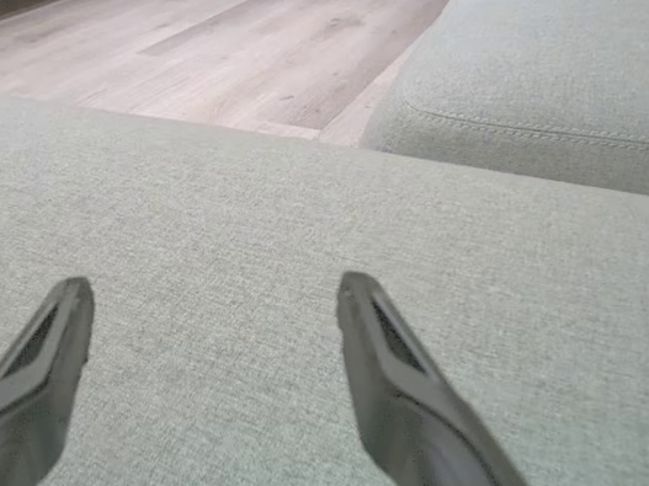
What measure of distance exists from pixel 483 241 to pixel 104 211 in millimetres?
180

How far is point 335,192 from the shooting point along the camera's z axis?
1.068 feet

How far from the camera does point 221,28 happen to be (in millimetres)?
1968

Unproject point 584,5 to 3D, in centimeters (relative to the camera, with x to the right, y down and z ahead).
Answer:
(26.6, -24.8, 69.1)

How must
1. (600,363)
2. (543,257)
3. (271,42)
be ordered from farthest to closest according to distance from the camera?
(271,42)
(543,257)
(600,363)

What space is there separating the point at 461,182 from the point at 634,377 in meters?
0.161

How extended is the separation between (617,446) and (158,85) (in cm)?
151.6

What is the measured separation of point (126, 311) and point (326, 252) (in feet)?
0.298

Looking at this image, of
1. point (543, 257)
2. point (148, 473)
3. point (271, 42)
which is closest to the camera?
point (148, 473)

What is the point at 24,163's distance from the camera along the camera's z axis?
13.67 inches

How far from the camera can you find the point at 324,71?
1613 millimetres

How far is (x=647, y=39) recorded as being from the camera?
0.597 metres

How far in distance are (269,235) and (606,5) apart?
56.7cm

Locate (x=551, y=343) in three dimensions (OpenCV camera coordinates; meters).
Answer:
(0.076, 0.035, 0.226)

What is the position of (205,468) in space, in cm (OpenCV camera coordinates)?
(-3.5, 6.6, 17.5)

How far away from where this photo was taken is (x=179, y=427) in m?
0.186

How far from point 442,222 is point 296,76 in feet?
4.439

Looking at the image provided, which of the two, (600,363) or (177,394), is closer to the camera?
(177,394)

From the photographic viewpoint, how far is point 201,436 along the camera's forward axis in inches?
7.24

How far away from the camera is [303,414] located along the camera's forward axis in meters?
0.193

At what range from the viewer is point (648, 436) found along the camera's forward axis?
195 mm

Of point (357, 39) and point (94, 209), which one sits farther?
point (357, 39)
